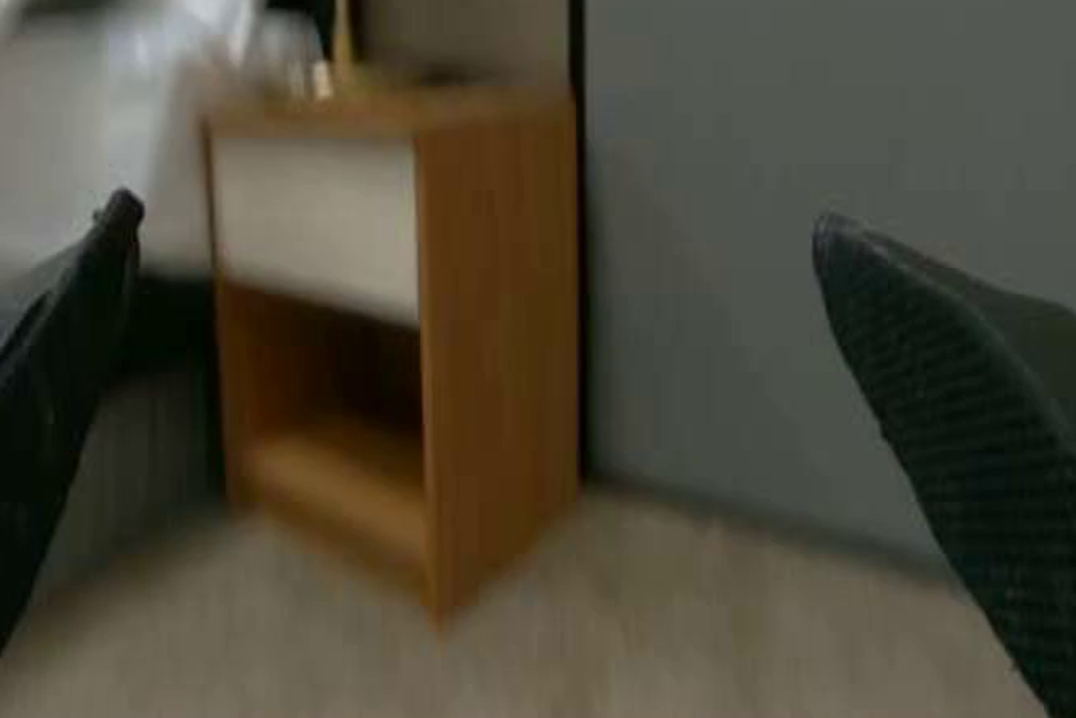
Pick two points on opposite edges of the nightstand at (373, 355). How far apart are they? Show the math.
True span ≈ 48.8 cm
Opposite edges: (220, 362), (577, 346)
Apparent span = √((577 - 220)² + (362 - 346)²) = 357 px
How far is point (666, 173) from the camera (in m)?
1.021
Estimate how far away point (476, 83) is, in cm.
116.5
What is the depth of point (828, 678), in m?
0.769
